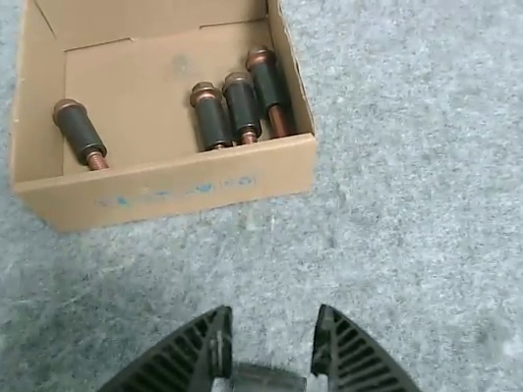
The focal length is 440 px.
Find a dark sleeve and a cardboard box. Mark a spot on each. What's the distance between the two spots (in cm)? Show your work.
Dark sleeve: at (269, 389), depth: about 20.7 cm
Cardboard box: at (163, 187), depth: about 23.2 cm
Difference across the image: about 11.2 cm
Depth difference = 23.2 - 20.7 = 2.5 cm
Straight-line distance = sqrt(difference across the image^2 + depth difference^2) = sqrt(11.2^2 + 2.5^2) = 11.5 cm
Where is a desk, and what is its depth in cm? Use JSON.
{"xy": [448, 196], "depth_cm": 25.9}
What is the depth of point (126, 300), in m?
0.243
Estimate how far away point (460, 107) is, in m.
0.285
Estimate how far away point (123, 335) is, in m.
0.235
